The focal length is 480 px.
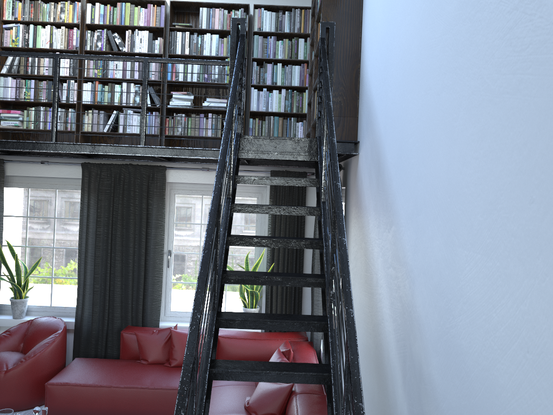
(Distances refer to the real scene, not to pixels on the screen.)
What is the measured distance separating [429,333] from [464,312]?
34 cm

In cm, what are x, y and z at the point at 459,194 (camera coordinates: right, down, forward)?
(57, 2, 150)

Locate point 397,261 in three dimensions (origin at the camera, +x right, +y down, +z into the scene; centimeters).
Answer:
(56, 34, 221)

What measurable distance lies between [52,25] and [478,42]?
198 inches

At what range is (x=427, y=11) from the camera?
74.9 inches

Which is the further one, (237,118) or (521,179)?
(237,118)

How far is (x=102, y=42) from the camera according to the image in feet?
16.9

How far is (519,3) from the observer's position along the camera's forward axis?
1.17m

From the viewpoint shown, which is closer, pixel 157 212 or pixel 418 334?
pixel 418 334

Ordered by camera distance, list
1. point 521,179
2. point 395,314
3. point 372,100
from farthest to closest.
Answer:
1. point 372,100
2. point 395,314
3. point 521,179

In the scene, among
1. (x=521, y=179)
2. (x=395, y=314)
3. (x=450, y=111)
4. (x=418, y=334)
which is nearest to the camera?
(x=521, y=179)

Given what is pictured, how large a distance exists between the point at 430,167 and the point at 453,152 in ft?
0.77

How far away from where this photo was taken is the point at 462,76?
1.52m

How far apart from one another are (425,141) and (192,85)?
3870mm

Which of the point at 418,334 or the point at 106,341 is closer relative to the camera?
the point at 418,334

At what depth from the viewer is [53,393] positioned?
429 centimetres

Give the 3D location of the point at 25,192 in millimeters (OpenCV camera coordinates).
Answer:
(-2902, 44, 5535)

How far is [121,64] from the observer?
16.9 ft

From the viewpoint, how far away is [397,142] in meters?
2.29

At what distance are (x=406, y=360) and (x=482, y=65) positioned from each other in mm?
1239

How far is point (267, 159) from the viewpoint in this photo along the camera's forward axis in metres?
3.30

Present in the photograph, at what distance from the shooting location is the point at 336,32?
134 inches

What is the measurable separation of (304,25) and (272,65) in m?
0.56
